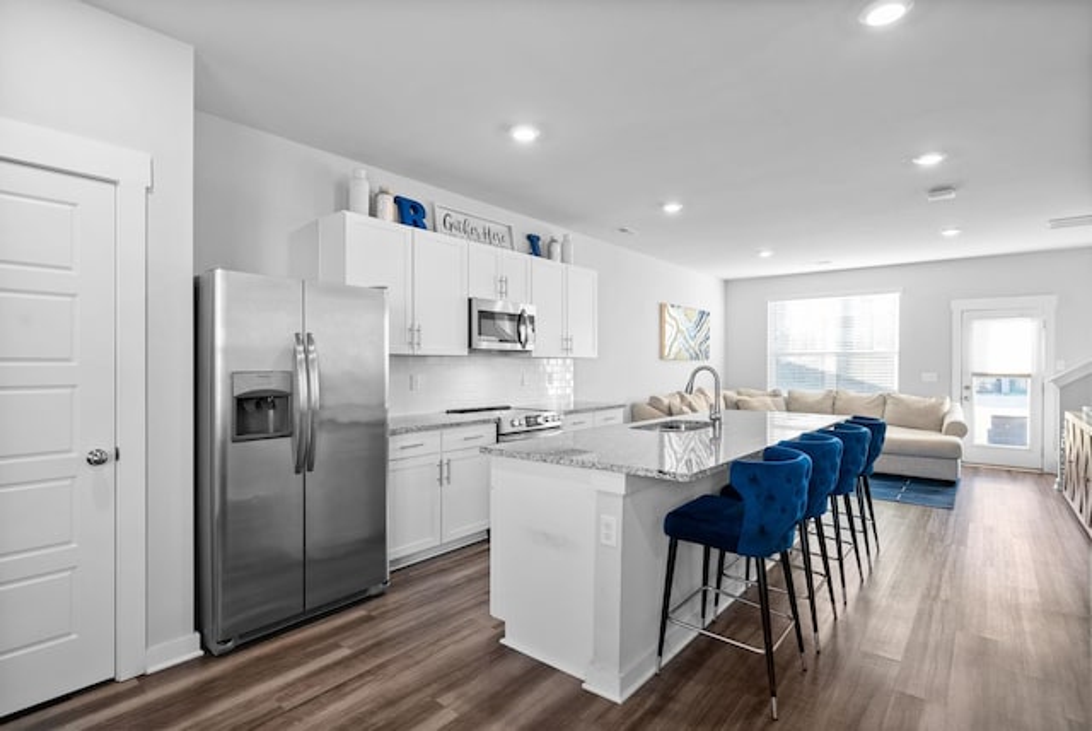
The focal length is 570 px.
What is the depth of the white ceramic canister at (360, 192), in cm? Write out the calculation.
Opposite edges: (360, 168), (359, 214)
Real size ~ 29.1 cm
Size in the image = sqrt((360 - 359)**2 + (214 - 168)**2) = 46 px
Depth = focal length * real size / size in the image = 570 * 29.1 / 46 = 360.6 cm
